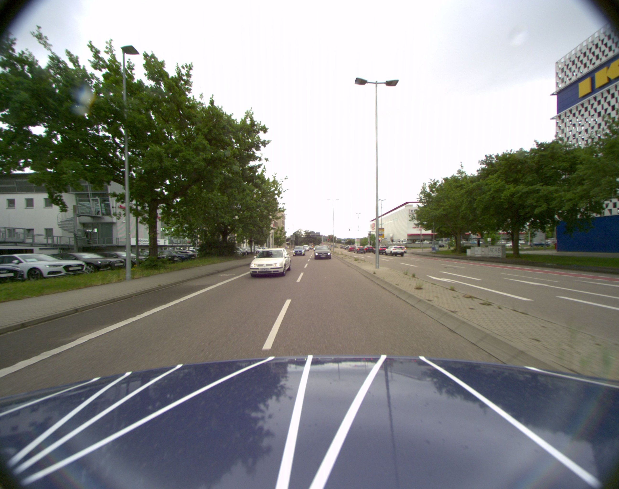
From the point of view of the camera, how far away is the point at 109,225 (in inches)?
1208

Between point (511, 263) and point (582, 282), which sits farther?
point (511, 263)

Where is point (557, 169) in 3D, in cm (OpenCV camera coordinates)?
(2565, -799, 2260)

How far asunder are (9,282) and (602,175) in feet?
110

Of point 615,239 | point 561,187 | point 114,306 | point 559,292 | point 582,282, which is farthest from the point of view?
point 615,239

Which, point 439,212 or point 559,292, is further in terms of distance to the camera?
point 439,212

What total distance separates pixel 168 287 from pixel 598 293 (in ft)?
53.7

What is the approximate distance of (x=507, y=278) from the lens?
37.5ft

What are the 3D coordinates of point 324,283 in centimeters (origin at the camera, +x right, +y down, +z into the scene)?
(58, 155, 932)

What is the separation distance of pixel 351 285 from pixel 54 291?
10516 mm

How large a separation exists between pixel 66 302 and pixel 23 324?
1.98 meters

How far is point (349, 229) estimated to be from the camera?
59606 millimetres

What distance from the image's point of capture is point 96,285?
27.8 ft

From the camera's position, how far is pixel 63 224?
92.6 ft

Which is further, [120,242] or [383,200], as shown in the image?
[383,200]

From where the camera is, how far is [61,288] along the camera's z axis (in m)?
7.71

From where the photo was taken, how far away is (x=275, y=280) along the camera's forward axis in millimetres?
10479

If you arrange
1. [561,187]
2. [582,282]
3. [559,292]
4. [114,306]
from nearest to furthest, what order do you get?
[114,306], [559,292], [582,282], [561,187]

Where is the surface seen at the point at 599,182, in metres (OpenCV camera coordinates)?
(20.29, -4.52, 15.29)

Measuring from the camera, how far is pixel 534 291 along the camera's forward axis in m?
7.98

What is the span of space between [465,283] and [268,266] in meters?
8.71

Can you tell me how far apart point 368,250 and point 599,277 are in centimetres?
3598

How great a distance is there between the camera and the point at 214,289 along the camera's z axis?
28.5 feet
